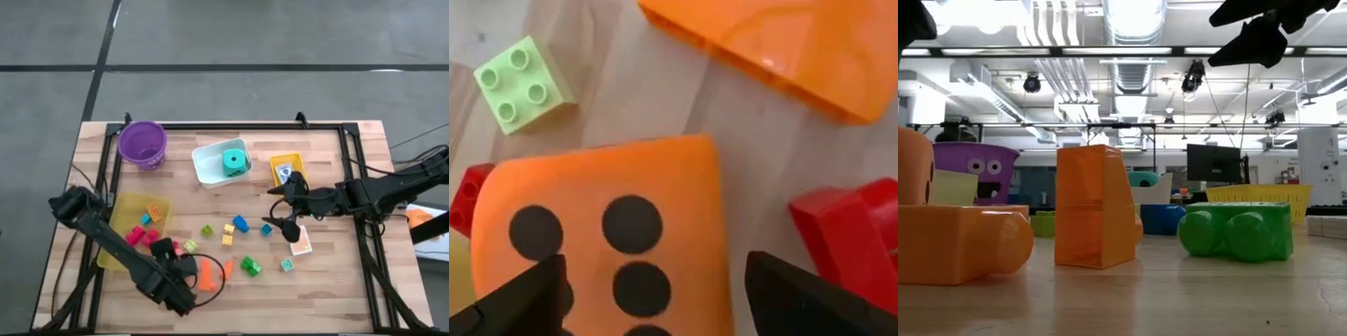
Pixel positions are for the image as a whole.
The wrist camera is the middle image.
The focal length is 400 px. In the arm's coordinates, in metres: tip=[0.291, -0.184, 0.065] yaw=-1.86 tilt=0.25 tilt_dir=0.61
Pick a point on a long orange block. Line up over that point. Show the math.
Long orange block: pixel (791, 38)
Where the gripper would land: (656, 268)
Error right in the image ≈ 0.040 m
Error up in the image ≈ 0.068 m
Image right, in the arm's axes = (cos(yaw), sin(yaw)) = (cos(-1.86), sin(-1.86)) = (-0.285, -0.958)
Image up, in the arm's axes = (-sin(yaw), cos(yaw)) = (0.958, -0.285)
Move = error right · image right + error up · image up = 0.040 · (-0.285, -0.958) + 0.068 · (0.958, -0.285) = (0.054, -0.058) m
Target = tip + move = (0.291, -0.184) + (0.054, -0.058) = (0.345, -0.242) m
Distance to move = √(0.054² + (-0.058)²) = 0.079 m
Lined up already (within 0.02 m)? 0.079 ≥ 0.02, so no
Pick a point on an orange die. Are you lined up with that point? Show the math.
Orange die: pixel (606, 273)
Where the gripper would land: (656, 268)
Error right in the image ≈ -0.014 m
Error up in the image ≈ -0.002 m
Image right, in the arm's axes = (cos(yaw), sin(yaw)) = (cos(-1.86), sin(-1.86)) = (-0.285, -0.958)
Image up, in the arm's axes = (-sin(yaw), cos(yaw)) = (0.958, -0.285)
Move = error right · image right + error up · image up = -0.014 · (-0.285, -0.958) + (-0.002) · (0.958, -0.285) = (0.002, 0.014) m
Target = tip + move = (0.291, -0.184) + (0.002, 0.014) = (0.293, -0.170) m
Distance to move = √(0.002² + 0.014²) = 0.014 m
Lined up (within 0.02 m)? 0.014 < 0.02, so yes
